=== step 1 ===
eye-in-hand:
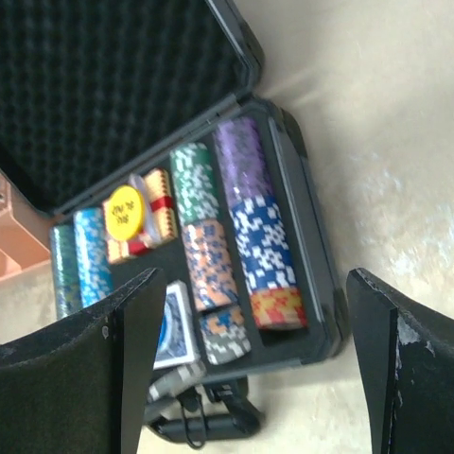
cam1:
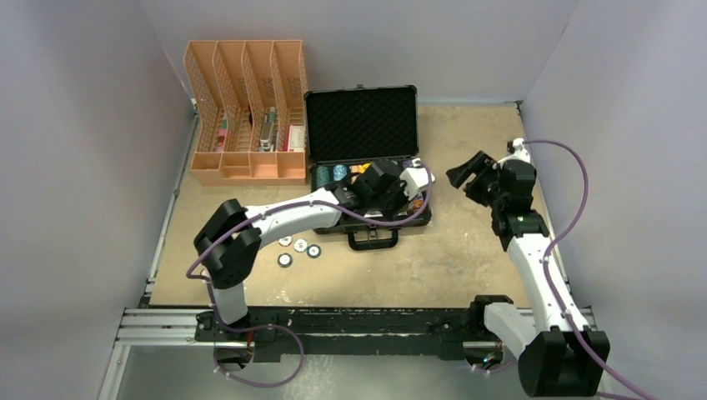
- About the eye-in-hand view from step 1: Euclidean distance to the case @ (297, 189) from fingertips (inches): 6.7
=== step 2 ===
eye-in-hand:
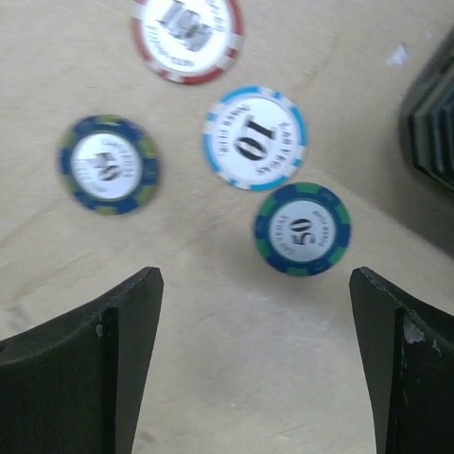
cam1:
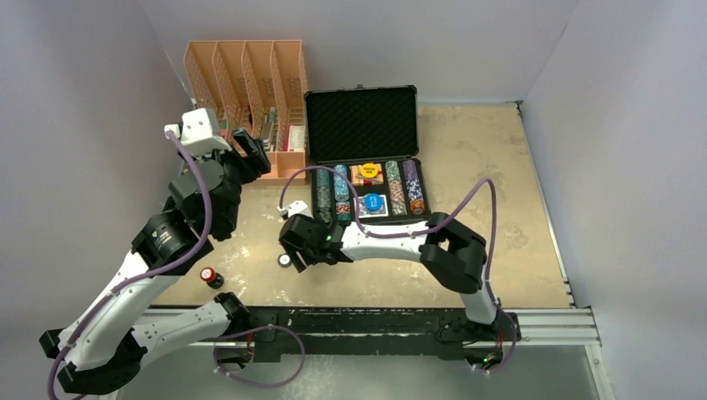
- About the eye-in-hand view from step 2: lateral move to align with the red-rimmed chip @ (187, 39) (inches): left: 1.0
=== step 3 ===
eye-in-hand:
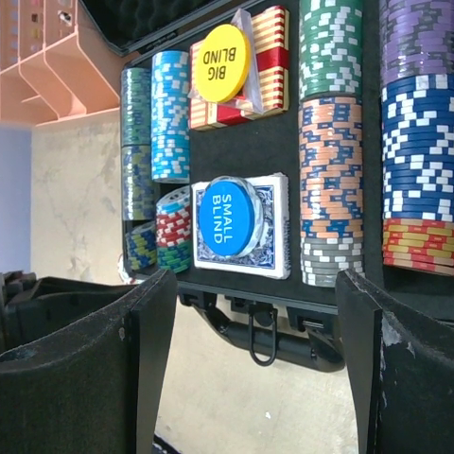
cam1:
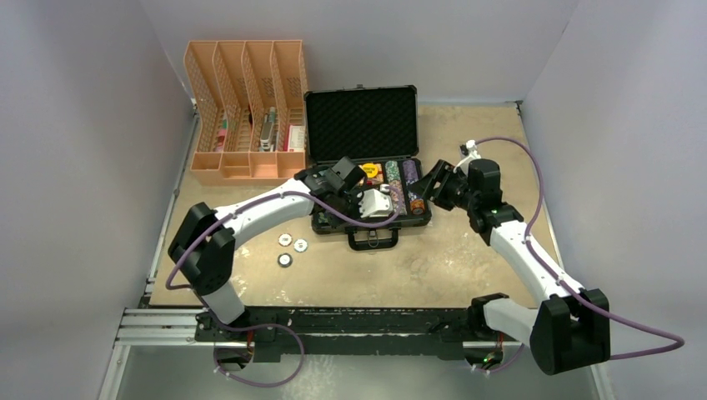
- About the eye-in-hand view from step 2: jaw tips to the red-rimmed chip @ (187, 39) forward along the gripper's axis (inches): 2.7
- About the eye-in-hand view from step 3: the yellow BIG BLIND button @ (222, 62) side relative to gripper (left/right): left
